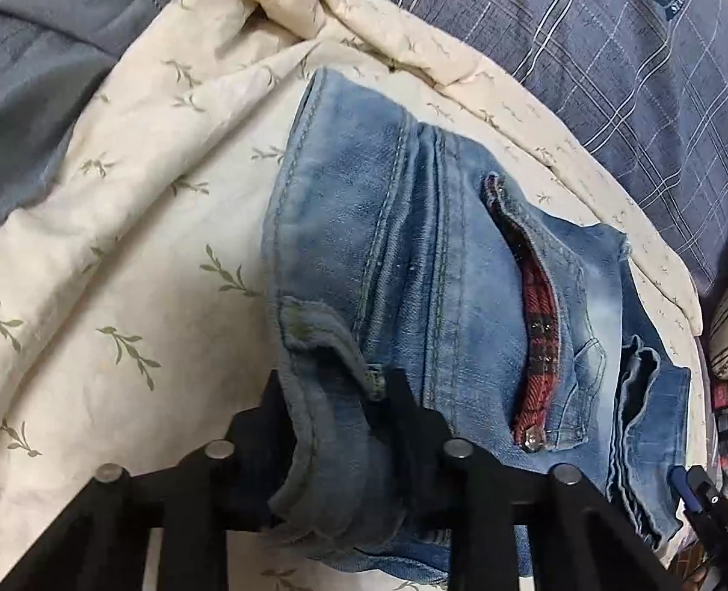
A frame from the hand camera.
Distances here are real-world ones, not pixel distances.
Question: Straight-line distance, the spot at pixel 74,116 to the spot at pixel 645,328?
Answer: 39.8 centimetres.

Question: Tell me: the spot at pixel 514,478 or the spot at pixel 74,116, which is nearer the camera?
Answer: The spot at pixel 514,478.

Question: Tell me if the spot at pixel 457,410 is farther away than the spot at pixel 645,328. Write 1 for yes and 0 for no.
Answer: 0

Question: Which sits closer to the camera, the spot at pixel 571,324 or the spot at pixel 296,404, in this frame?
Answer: The spot at pixel 296,404.

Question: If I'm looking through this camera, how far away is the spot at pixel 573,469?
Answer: 6.9 centimetres.

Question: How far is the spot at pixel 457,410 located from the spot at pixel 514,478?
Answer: 3.5 centimetres.

